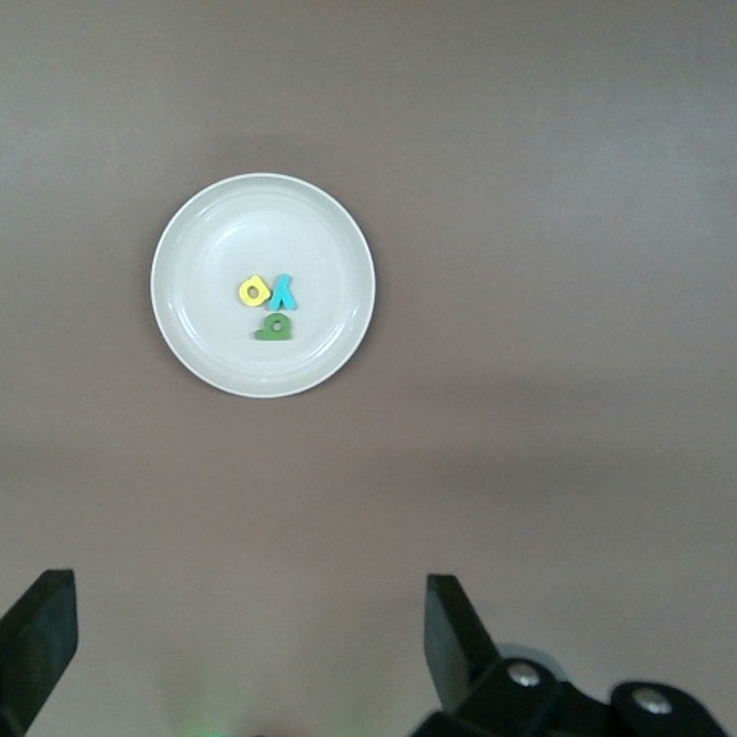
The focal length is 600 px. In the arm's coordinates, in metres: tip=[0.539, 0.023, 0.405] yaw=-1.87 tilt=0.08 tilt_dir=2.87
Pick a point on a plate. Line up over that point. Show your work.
Plate: at (263, 267)
Spot straight below the gripper: (278, 350)
Error right in the image ≈ -0.012 m
Error up in the image ≈ 0.077 m
Image right, in the arm's axes = (cos(yaw), sin(yaw)) = (cos(-1.87), sin(-1.87)) = (-0.295, -0.956)
Image up, in the arm's axes = (-sin(yaw), cos(yaw)) = (0.956, -0.295)
Move = error right * image right + error up * image up = -0.012 * (-0.295, -0.956) + 0.077 * (0.956, -0.295) = (0.077, -0.011) m
Goal = tip + move = (0.539, 0.023) + (0.077, -0.011) = (0.616, 0.012) m
Length of the move = sqrt(0.077^2 + (-0.011)^2) = 0.078 m
Already lined up (within 0.02 m)? 0.078 >= 0.02, so no
